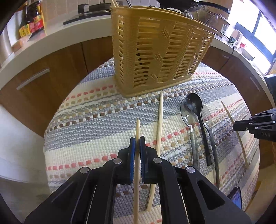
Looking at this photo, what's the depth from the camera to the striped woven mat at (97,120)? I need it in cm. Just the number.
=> 16.1
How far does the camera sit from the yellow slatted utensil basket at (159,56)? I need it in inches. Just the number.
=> 5.1
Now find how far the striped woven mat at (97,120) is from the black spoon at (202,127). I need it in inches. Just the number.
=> 7.4
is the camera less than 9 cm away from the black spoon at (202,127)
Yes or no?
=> No
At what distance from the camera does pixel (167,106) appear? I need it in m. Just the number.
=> 0.187
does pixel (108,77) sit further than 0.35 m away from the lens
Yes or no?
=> No
